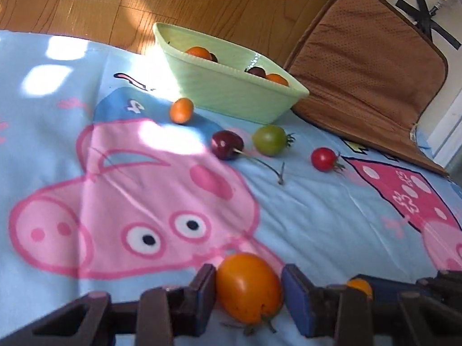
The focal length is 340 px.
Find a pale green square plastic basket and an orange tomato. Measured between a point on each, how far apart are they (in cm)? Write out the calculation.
Pale green square plastic basket: at (219, 87), depth ≈ 31.8 cm
Orange tomato: at (247, 284), depth ≈ 14.5 cm
Offset across the image ≈ 14.8 cm
Depth offset = 31.8 − 14.5 = 17.3 cm
Total distance = √(offset across the image² + depth offset²) = √(14.8² + 17.3²) = 22.8 cm
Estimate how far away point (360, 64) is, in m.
0.553
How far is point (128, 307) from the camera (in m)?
0.095
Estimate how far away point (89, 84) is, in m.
0.273
